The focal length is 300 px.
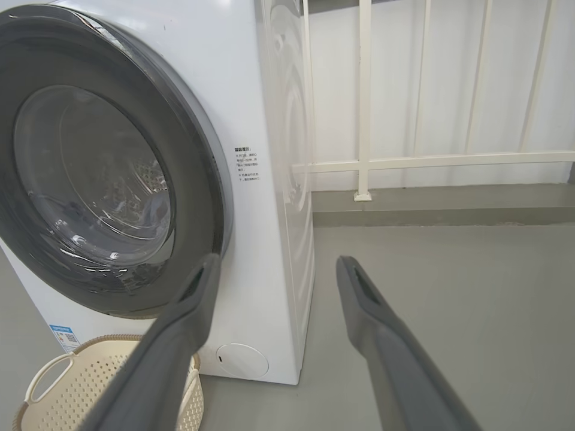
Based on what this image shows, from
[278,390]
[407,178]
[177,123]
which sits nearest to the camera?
[177,123]

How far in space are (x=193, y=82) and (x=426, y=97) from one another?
1.064 meters

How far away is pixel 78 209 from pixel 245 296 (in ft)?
1.155

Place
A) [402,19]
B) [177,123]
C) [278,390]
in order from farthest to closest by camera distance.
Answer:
[402,19], [278,390], [177,123]

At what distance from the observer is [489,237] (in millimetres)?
1075

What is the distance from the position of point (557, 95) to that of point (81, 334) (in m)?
1.670

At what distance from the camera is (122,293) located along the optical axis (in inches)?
19.30

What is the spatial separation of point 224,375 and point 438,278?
25.97 inches

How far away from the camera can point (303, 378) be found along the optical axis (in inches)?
23.83

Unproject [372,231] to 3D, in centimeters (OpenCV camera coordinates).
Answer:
(33.9, 6.4, 119.3)

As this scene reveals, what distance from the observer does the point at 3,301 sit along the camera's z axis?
93.4cm

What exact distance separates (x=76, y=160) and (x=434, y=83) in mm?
1199

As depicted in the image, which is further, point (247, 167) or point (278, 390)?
point (278, 390)

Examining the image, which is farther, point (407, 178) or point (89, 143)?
point (407, 178)

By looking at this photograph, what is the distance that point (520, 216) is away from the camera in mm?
1161

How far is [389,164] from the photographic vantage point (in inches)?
48.34

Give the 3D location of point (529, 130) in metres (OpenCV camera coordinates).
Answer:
(0.925, -0.326, 1.143)

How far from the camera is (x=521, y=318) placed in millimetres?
710

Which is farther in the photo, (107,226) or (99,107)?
(107,226)

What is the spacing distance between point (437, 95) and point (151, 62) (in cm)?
113.1

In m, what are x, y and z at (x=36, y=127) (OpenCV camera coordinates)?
(-0.402, -0.142, 0.432)

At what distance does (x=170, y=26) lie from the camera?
0.336 metres

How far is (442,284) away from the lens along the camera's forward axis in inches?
33.75
